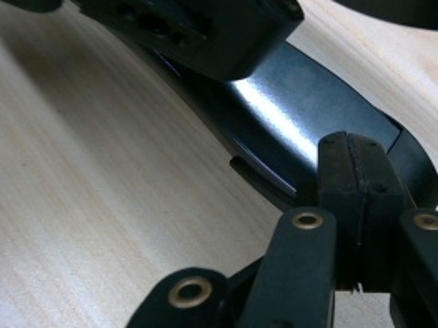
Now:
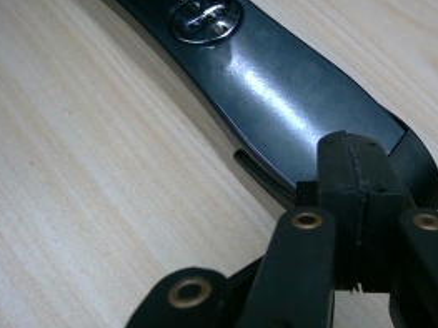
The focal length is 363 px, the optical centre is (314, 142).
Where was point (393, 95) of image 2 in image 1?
[387, 98]
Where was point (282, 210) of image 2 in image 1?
[279, 213]
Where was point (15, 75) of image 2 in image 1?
[10, 77]
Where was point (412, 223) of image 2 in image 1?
on the gripper
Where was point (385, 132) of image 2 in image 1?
[381, 132]
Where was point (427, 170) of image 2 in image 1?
[424, 169]
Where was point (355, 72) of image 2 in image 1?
[349, 75]
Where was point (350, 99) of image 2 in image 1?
[344, 100]
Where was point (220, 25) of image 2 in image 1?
hidden
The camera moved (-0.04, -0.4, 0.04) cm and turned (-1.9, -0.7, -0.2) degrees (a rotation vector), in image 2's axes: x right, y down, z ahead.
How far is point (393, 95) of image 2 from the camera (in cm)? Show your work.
Match in image 1: (387, 98)
Lens distortion: small
Corrected for the turn = (387, 98) rotated by (1.9, 0.7, 0.2) degrees = (392, 86)
Shift in y = 86 - 95 = -9 px, too small to triangulate
Estimated depth ~ 15.0 cm
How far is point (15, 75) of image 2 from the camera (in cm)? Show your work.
Match in image 1: (10, 77)
Lens distortion: small
Corrected for the turn = (10, 77) rotated by (1.9, 0.7, 0.2) degrees = (16, 64)
Shift in y = 64 - 75 = -11 px
Pixels from centre = 64 - 142 = -78 px
Depth = (focal length * move down - pixels from centre * move ahead) / shift = (363 * (-0.4) - (-78) * 0.04) / (-11) = (-145.2 - (-3.12)) / (-11) = -142.08 / (-11) = 12.9 cm
